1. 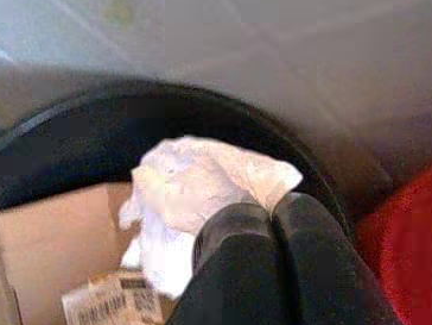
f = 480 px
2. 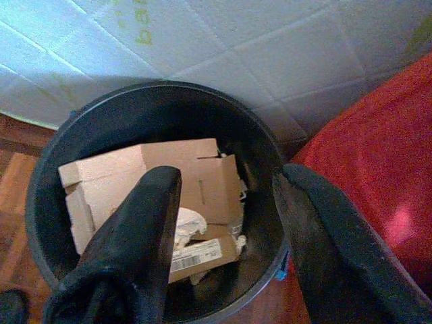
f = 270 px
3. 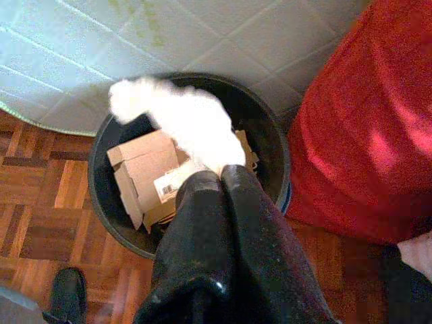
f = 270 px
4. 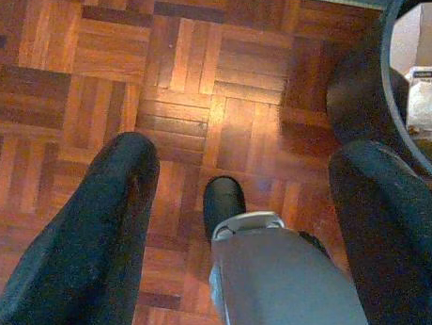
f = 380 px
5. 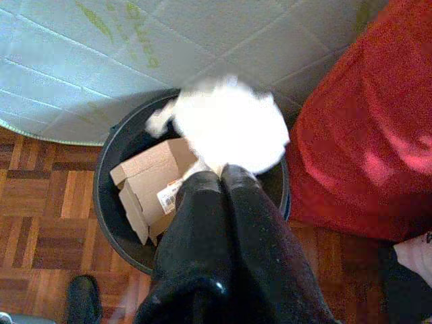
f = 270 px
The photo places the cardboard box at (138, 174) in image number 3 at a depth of 47.9 cm.
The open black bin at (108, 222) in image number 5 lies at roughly 40.2 cm from the camera.
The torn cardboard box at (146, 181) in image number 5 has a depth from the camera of 48.0 cm.
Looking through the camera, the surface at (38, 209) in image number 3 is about 69.7 cm away.
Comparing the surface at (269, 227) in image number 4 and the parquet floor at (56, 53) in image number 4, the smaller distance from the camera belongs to the surface at (269, 227) in image number 4.
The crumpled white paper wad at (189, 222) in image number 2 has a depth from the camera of 42.8 cm.
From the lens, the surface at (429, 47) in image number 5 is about 19.6 cm away.
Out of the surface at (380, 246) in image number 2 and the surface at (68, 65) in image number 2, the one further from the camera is the surface at (68, 65) in image number 2.
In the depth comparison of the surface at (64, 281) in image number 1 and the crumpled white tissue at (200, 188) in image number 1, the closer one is the crumpled white tissue at (200, 188) in image number 1.
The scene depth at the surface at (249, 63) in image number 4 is 64.8 cm.
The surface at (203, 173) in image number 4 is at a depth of 65.4 cm.
